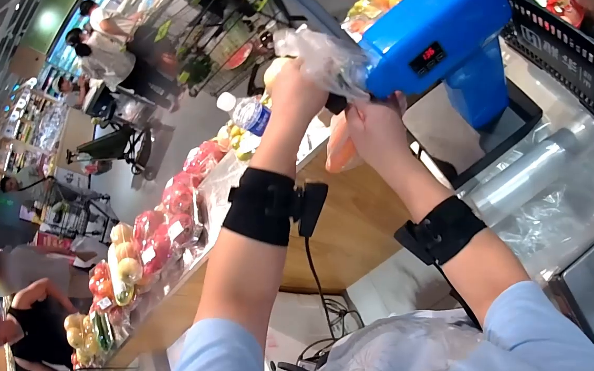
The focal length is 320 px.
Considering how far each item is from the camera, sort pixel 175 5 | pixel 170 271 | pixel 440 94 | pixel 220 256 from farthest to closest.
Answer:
pixel 175 5
pixel 170 271
pixel 440 94
pixel 220 256

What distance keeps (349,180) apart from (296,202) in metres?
0.490

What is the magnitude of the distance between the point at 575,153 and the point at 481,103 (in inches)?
8.16

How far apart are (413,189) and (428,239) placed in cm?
7.0

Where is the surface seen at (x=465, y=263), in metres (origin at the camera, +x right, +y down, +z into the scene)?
(0.207, 0.093, 0.352)

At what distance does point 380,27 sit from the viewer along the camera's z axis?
391 mm

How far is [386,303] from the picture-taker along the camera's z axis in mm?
1437

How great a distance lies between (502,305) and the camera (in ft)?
0.927

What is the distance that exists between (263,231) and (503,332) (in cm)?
28.8

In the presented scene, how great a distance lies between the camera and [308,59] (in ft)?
1.214

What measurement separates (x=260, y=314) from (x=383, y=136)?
267 millimetres

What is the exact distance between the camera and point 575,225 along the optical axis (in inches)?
15.87

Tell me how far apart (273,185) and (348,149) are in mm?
139

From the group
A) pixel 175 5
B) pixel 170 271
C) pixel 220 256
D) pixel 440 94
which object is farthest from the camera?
pixel 175 5

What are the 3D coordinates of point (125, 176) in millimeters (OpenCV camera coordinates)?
(-2535, -187, 4301)

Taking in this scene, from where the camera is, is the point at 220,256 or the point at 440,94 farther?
the point at 440,94

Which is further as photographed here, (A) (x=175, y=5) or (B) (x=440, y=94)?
(A) (x=175, y=5)

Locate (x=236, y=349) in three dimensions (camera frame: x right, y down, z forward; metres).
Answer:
(-0.059, 0.149, 0.267)

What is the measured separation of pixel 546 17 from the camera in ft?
1.229

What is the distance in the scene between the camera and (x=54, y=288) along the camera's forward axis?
1.641 metres

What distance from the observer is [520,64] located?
0.597m

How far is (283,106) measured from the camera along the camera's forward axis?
1.232 ft
